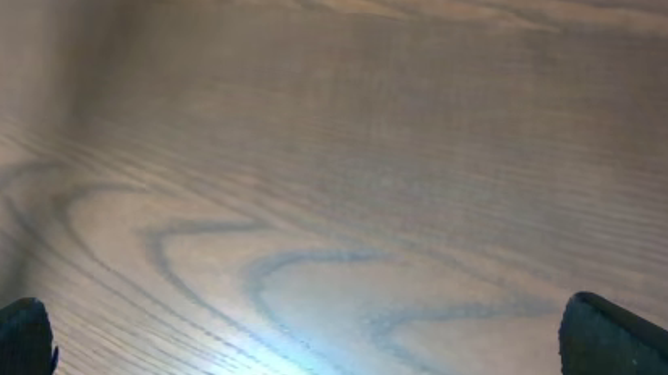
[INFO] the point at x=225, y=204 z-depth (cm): 40.5
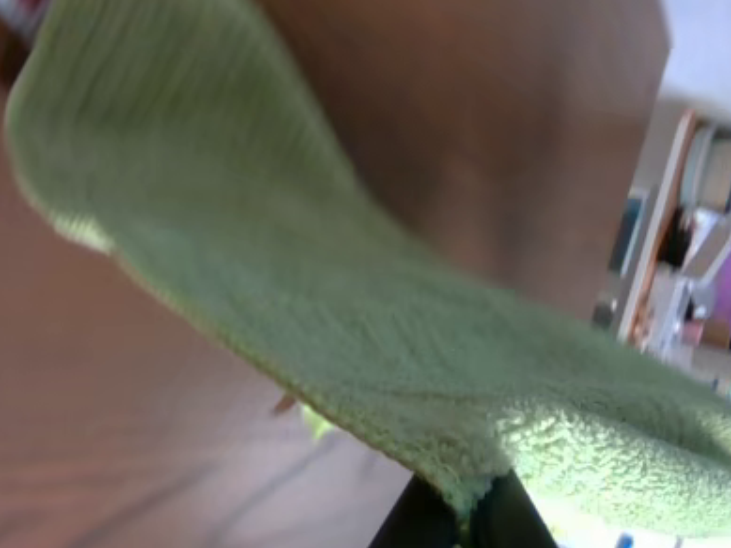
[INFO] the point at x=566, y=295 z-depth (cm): 76.7
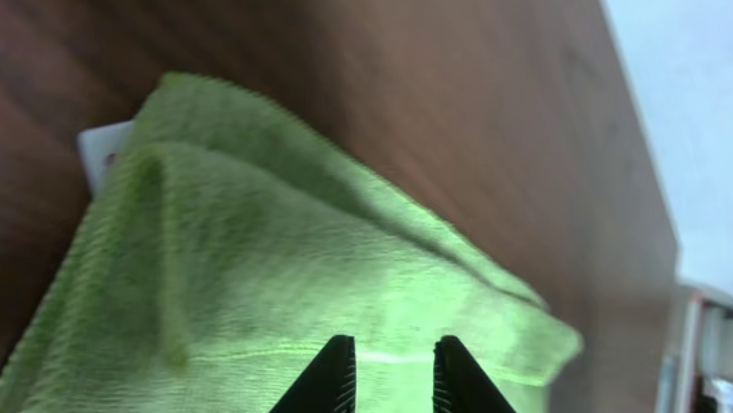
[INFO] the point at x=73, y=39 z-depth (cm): 11.2
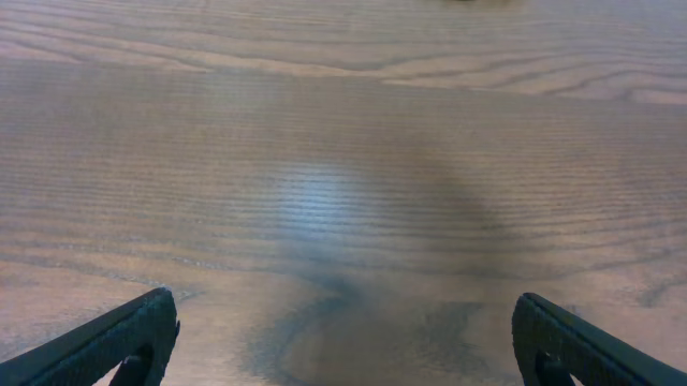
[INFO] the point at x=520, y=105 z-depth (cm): 28.4
